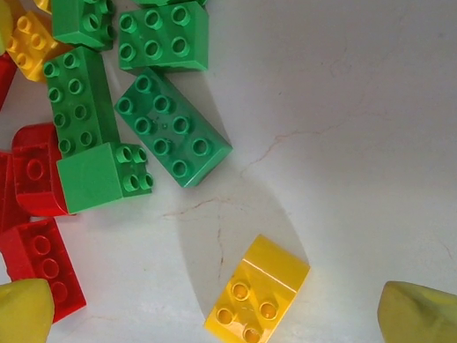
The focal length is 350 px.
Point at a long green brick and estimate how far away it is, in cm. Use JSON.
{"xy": [169, 125], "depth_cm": 18.5}
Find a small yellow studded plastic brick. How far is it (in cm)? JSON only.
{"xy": [32, 46], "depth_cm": 21.2}
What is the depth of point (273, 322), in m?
0.169
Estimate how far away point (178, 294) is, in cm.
20.8
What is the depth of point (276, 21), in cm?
18.5
